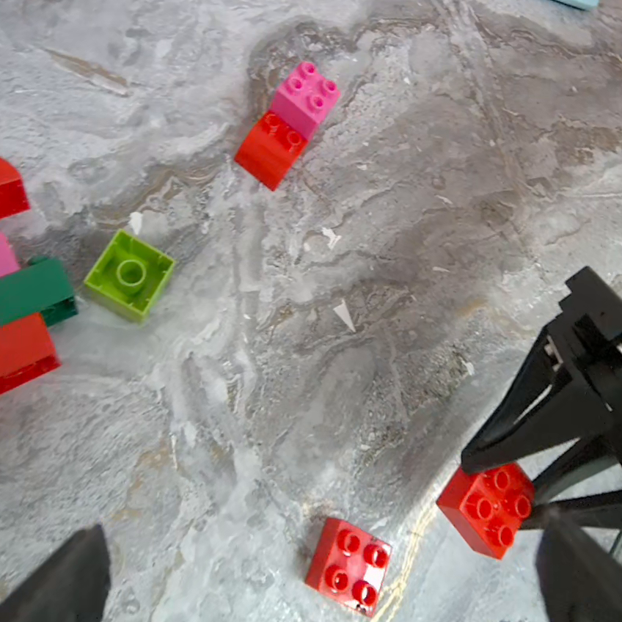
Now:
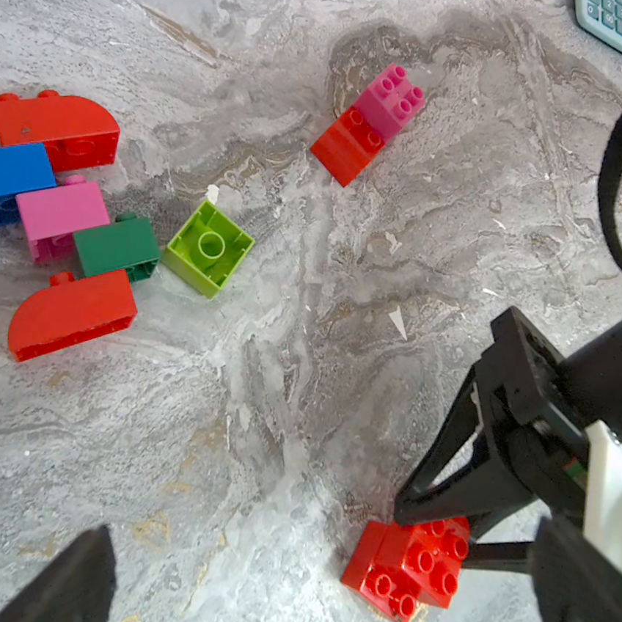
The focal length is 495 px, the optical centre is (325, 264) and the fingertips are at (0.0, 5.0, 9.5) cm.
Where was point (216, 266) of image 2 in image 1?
[143, 292]
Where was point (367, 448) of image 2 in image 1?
[323, 445]
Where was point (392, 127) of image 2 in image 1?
[309, 123]
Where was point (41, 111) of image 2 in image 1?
out of view
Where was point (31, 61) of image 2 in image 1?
out of view
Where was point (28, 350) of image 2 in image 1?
out of view
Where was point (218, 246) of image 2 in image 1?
[139, 272]
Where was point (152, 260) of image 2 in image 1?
[69, 298]
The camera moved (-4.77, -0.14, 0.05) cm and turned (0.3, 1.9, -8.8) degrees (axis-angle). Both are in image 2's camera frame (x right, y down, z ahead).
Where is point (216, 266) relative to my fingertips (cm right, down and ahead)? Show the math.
In image 1: (143, 292)
Lens distortion: small
Without the rotation = (143, 292) rotated by (-0.3, -1.9, 8.8) degrees = (122, 265)
Shift in x = 122 - 216 = -94 px
Pixels from centre = 122 - 325 = -203 px
Depth = (focal length * move right - pixels from centre * move ahead) / shift = (495 * (-4.77) - (-203) * 0.05) / (-94) = (-2361.15 - (-10.15)) / (-94) = -2351 / (-94) = 25.0 cm
Right of the camera = (x - centre x) * depth / focal length = (216 - 325) * 25.0 / 495 = -5.5 cm
Down from the camera = (y - centre y) * depth / focal length = (266 - 264) * 25.0 / 495 = 0.1 cm
Offset = (right, down, depth) - fingertips = (-5.5, 0.1, 25.0) - (0.0, 5.0, 9.5) = (-5.5, -4.9, 15.5) cm
Between the fingers? no
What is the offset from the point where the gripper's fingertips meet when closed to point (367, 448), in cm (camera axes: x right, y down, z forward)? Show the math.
In image 1: (323, 445)
Lens distortion: small
Without the rotation = (323, 445) rotated by (-0.3, -1.9, 8.8) degrees = (279, 445)
Shift in x = 279 - 367 = -88 px
Pixels from centre = 279 - 325 = -46 px
Depth = (focal length * move right - pixels from centre * move ahead) / shift = (495 * (-4.77) - (-46) * 0.05) / (-88) = (-2361.15 - (-2.3)) / (-88) = -2358.85 / (-88) = 26.8 cm
Right of the camera ~ 2.3 cm
Down from the camera ~ 9.3 cm
Offset = (right, down, depth) - fingertips = (2.3, 9.3, 26.8) - (0.0, 5.0, 9.5) = (2.3, 4.3, 17.3) cm
Between the fingers? no
